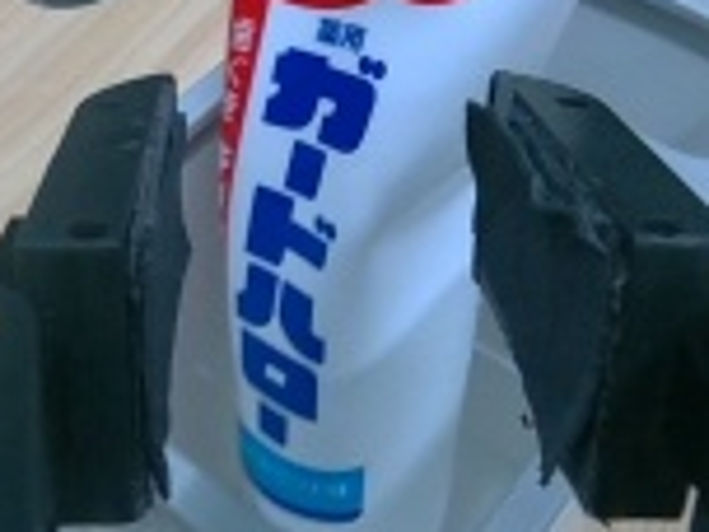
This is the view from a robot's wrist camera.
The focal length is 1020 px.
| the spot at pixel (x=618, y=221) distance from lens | 8 cm |
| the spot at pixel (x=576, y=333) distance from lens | 9 cm |
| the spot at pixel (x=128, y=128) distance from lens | 10 cm |
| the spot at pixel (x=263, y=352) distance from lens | 15 cm |
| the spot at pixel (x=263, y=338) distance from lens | 15 cm |
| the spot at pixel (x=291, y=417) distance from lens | 15 cm |
